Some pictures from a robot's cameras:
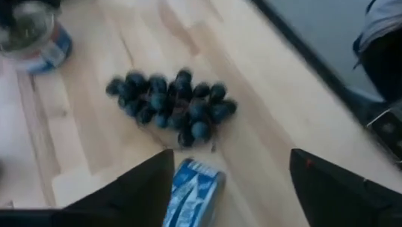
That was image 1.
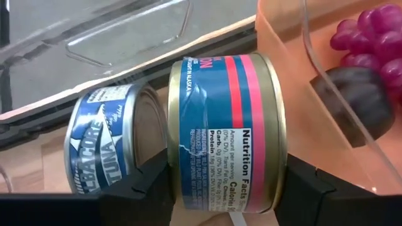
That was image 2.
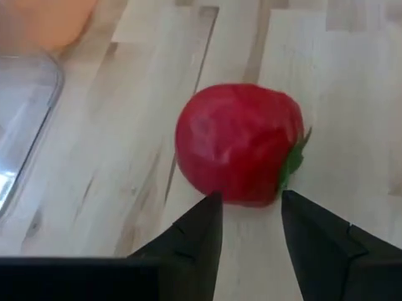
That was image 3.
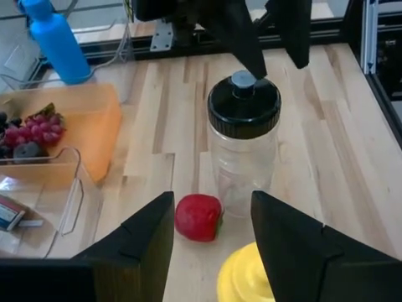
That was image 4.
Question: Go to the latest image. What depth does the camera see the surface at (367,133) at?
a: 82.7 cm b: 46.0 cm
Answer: b

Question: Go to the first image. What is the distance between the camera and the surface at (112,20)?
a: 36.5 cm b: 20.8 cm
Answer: a

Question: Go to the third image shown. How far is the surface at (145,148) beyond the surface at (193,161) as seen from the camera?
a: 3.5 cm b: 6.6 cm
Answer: b

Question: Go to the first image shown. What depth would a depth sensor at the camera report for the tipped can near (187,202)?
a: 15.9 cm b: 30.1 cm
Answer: a

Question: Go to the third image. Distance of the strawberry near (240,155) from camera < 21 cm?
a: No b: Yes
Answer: b

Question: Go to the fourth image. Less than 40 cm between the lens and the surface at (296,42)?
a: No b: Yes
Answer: b

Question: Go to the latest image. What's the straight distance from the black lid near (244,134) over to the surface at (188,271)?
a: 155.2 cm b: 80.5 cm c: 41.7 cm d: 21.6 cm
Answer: d

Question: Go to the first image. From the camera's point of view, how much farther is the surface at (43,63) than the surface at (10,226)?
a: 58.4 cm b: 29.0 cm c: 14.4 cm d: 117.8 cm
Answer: b

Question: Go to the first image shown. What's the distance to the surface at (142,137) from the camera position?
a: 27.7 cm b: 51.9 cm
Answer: a

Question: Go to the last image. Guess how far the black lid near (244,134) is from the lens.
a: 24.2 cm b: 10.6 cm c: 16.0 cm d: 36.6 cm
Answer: a

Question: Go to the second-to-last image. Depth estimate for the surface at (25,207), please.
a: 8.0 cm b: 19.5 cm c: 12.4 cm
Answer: b

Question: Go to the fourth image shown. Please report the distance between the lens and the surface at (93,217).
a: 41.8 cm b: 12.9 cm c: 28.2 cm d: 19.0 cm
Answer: a

